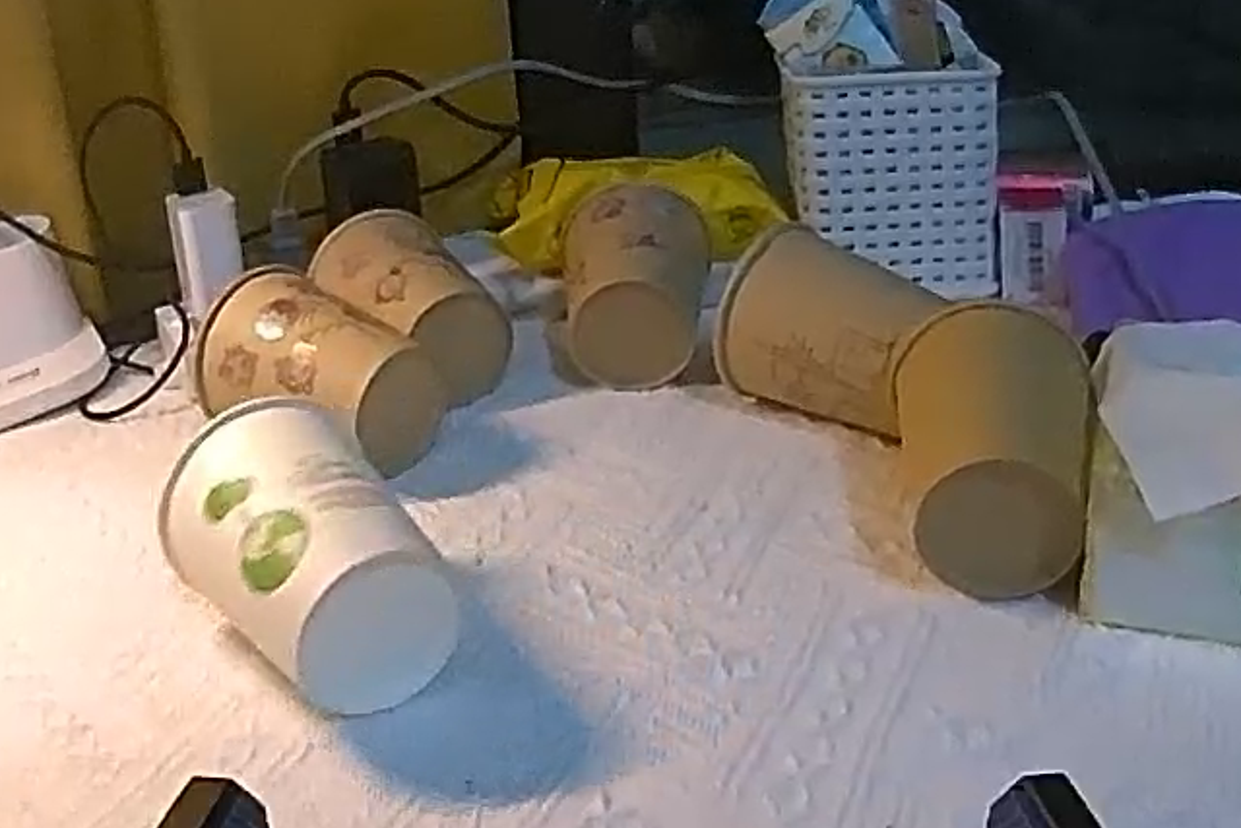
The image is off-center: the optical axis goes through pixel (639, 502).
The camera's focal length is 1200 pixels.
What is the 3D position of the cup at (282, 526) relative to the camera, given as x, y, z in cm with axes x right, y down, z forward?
(-9.1, 1.5, 30.7)
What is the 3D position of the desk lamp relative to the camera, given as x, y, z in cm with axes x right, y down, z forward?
(-31.1, -6.3, 53.7)
